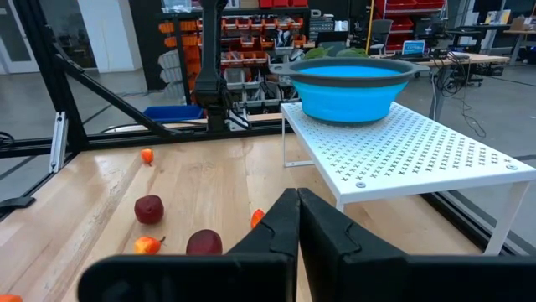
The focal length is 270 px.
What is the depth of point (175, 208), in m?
0.47
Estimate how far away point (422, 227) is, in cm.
40.9
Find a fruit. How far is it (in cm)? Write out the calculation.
Pixel: (149, 205)
Edge pixels: (134, 209), (163, 209)
Span in pixels = 163 − 134 = 29 px
Actual span ≈ 4.4 cm
Distance from the camera = focal length × actual span / span in pixels = 270 × 4.4 / 29 = 41.0 cm
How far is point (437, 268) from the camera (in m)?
0.03
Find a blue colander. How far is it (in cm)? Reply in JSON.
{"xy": [348, 87], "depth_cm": 36.1}
